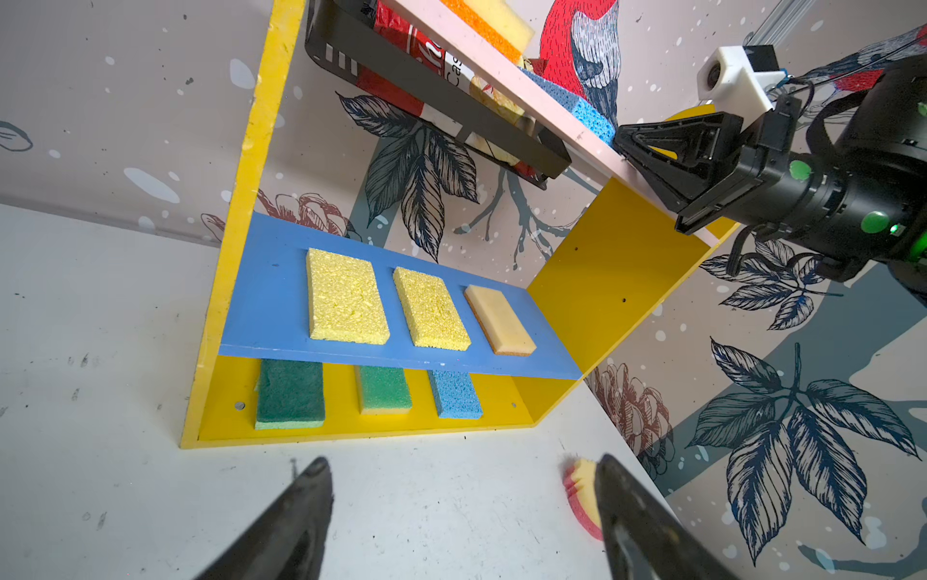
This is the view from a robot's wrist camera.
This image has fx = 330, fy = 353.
### Please report the distance between the fingertips and the black slotted tray at 431,95. In mm, please. Reply in plain English.
401 millimeters.

